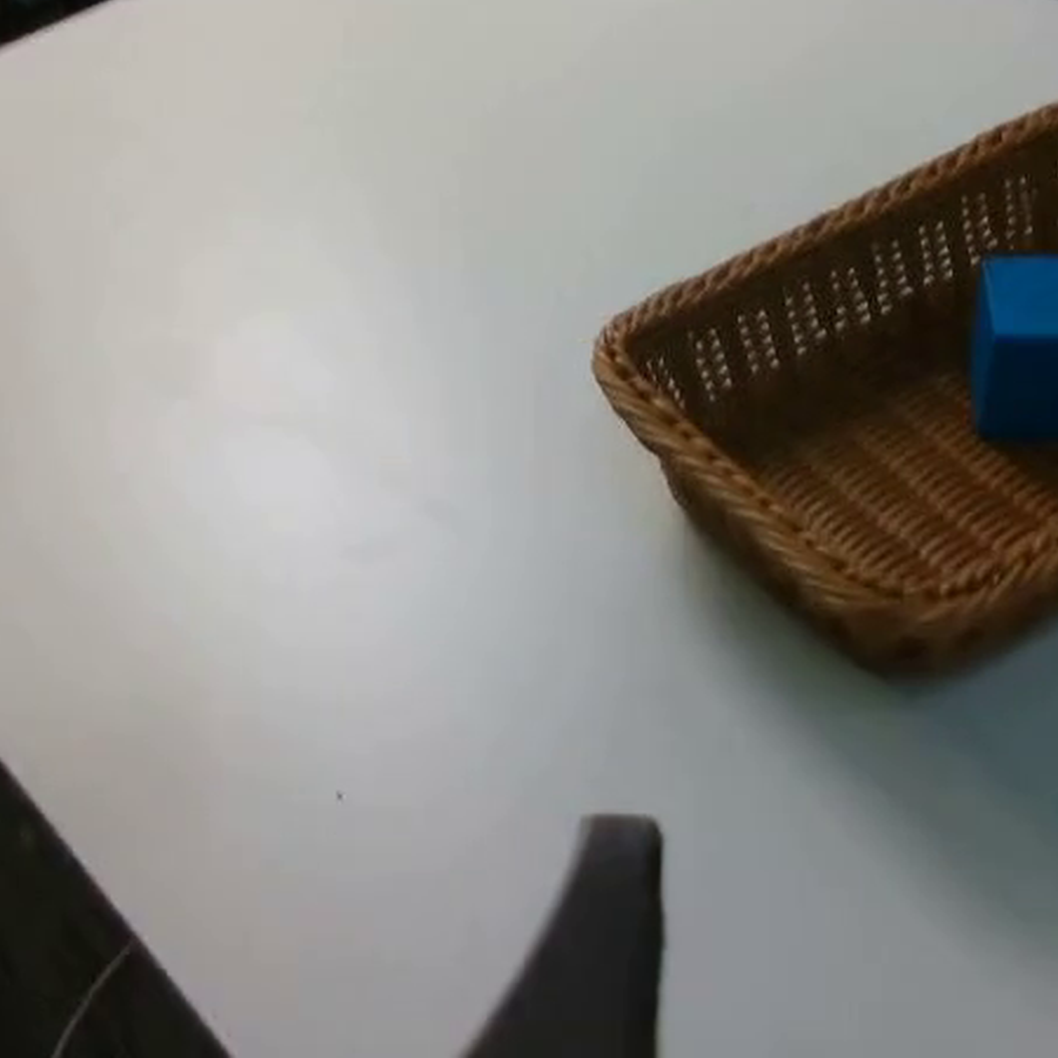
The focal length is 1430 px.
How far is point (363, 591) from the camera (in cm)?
55.6
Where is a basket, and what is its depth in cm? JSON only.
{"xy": [791, 382], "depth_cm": 60.1}
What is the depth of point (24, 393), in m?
0.654
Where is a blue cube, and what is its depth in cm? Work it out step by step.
Pixel: (1052, 339)
Opposite edges: (1050, 257), (1050, 440)
Size in pixels = 440 - 257 = 183 px
Physical size ≈ 7.1 cm
Depth = focal length · physical size / size in pixels = 1430 · 7.1 / 183 = 55.5 cm
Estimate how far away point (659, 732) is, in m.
0.501
